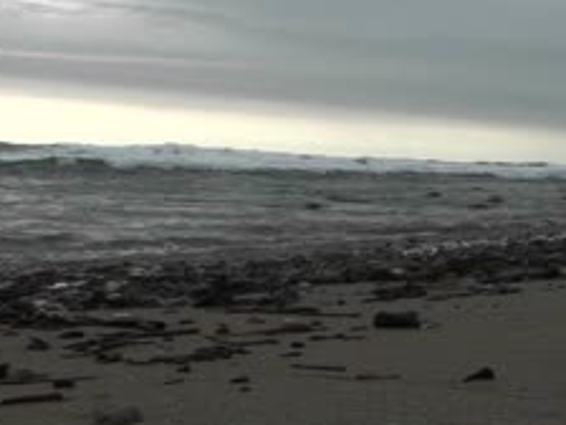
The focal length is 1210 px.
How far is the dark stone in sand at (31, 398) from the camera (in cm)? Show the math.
Edge pixels: (0, 401), (64, 395)
Actual size ≈ 18.0 cm
Size in the image = √((64 - 0)² + (401 - 395)²) = 64 px
Depth = focal length · actual size / size in the image = 1210 · 18.0 / 64 = 340.3 cm
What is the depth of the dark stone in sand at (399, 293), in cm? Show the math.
Edge pixels: (373, 294), (426, 288)
Actual size ≈ 26.8 cm
Size in the image = √((426 - 373)² + (294 - 288)²) = 53 px
Depth = focal length · actual size / size in the image = 1210 · 26.8 / 53 = 611.8 cm
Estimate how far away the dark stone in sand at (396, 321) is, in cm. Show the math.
Edge pixels: (372, 320), (420, 320)
Actual size ≈ 19.4 cm
Size in the image = 420 - 372 = 48 px
Depth = focal length · actual size / size in the image = 1210 · 19.4 / 48 = 489.0 cm
